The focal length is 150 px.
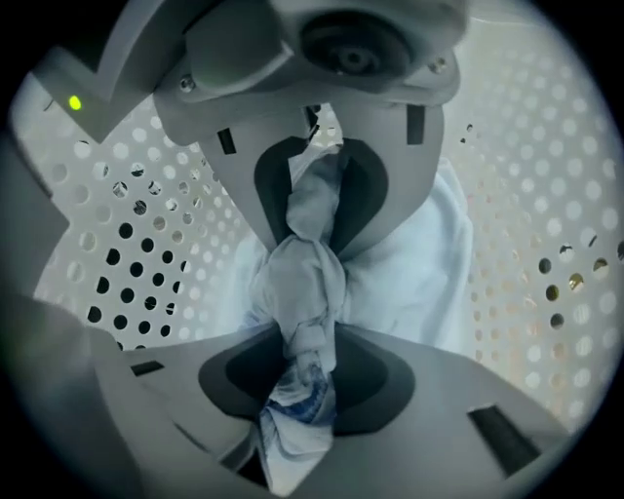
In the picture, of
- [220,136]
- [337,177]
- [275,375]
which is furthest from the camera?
[337,177]

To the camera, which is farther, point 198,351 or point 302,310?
point 302,310

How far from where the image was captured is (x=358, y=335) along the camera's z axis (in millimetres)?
76

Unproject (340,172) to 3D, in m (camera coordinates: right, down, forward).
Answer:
(0.023, -0.056, 0.101)

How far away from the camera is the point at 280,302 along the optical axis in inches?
3.56

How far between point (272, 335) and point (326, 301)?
0.130 feet

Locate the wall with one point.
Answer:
(546, 194)

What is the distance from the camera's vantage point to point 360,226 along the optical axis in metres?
0.075

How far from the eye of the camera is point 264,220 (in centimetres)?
8.2

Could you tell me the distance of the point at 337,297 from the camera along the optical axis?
9.6 cm

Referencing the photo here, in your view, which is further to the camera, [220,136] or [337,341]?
[337,341]

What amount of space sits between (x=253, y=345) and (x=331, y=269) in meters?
0.063

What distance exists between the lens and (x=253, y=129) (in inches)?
1.76

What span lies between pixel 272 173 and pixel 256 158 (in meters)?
0.010

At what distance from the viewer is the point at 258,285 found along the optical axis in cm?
10.0

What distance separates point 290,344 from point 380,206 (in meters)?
0.097

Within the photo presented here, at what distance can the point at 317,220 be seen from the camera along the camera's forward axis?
98 millimetres

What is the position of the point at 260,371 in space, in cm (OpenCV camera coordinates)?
(-2.6, 6.7, 6.4)
